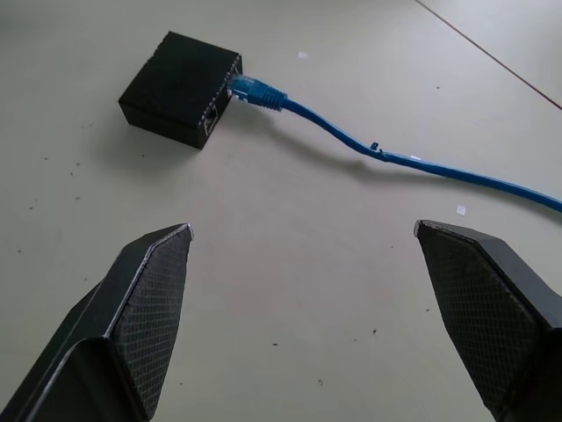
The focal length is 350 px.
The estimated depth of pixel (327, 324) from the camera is 154 mm.
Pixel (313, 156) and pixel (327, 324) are 90 mm apart.
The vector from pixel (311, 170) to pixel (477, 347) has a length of 130 mm.
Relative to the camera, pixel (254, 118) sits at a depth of 202 mm.
